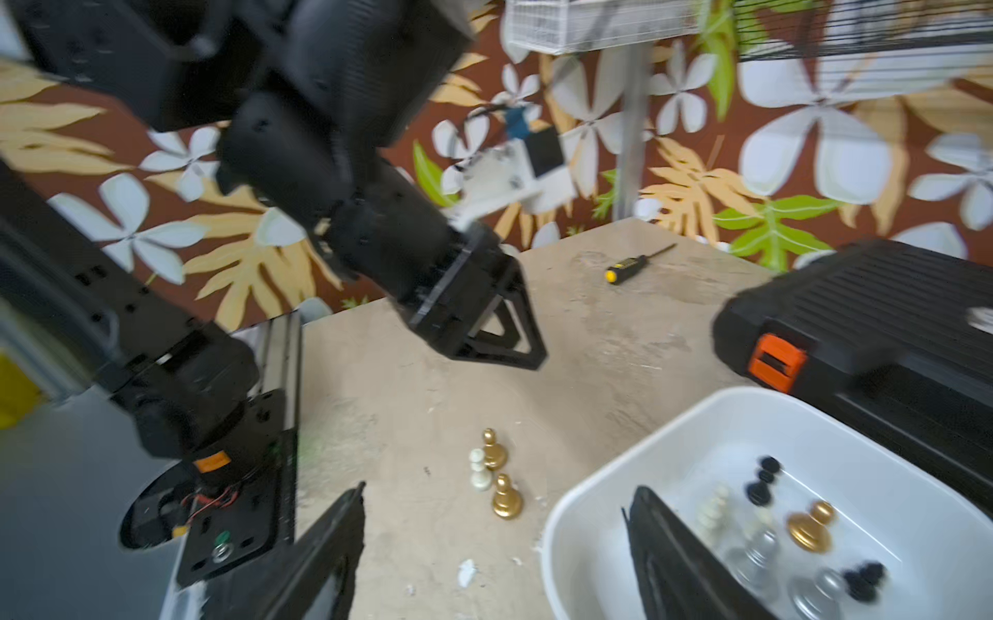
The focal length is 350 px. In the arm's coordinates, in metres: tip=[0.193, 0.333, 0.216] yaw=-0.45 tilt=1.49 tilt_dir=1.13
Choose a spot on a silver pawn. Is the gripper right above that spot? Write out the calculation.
Silver pawn: pixel (815, 595)
Spot straight below the gripper: below the picture
Gap right in the picture ≈ 0.184 m
Gap up in the picture ≈ 0.048 m
Picture right, in the arm's axes = (cos(yaw), sin(yaw)) = (cos(-0.45), sin(-0.45)) = (0.900, -0.435)
Picture up, in the arm's axes = (-sin(yaw), cos(yaw)) = (0.435, 0.900)
Move = gap right × picture right + gap up × picture up = 0.184 × (0.900, -0.435) + 0.048 × (0.435, 0.900) = (0.186, -0.037) m
Target = tip + move = (0.193, 0.333) + (0.186, -0.037) = (0.379, 0.296) m
Length of the move = √(0.186² + (-0.037)²) = 0.190 m
Lined up (within 0.02 m)? 0.190 ≥ 0.02, so no
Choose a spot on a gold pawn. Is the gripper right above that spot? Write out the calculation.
Gold pawn: pixel (508, 502)
Spot straight below the gripper: below the picture
Gap right in the picture ≈ -0.009 m
Gap up in the picture ≈ 0.118 m
Picture right, in the arm's axes = (cos(yaw), sin(yaw)) = (cos(-0.45), sin(-0.45)) = (0.900, -0.435)
Picture up, in the arm's axes = (-sin(yaw), cos(yaw)) = (0.435, 0.900)
Move = gap right × picture right + gap up × picture up = -0.009 × (0.900, -0.435) + 0.118 × (0.435, 0.900) = (0.043, 0.110) m
Target = tip + move = (0.193, 0.333) + (0.043, 0.110) = (0.236, 0.443) m
Length of the move = √(0.043² + 0.110²) = 0.118 m
Lined up (within 0.02 m)? 0.118 ≥ 0.02, so no
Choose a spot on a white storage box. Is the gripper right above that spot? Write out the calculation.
White storage box: pixel (905, 522)
Spot straight below the gripper: below the picture
Gap right in the picture ≈ 0.258 m
Gap up in the picture ≈ 0.078 m
Picture right, in the arm's axes = (cos(yaw), sin(yaw)) = (cos(-0.45), sin(-0.45)) = (0.900, -0.435)
Picture up, in the arm's axes = (-sin(yaw), cos(yaw)) = (0.435, 0.900)
Move = gap right × picture right + gap up × picture up = 0.258 × (0.900, -0.435) + 0.078 × (0.435, 0.900) = (0.266, -0.042) m
Target = tip + move = (0.193, 0.333) + (0.266, -0.042) = (0.459, 0.291) m
Length of the move = √(0.266² + (-0.042)²) = 0.269 m
Lined up (within 0.02 m)? 0.269 ≥ 0.02, so no
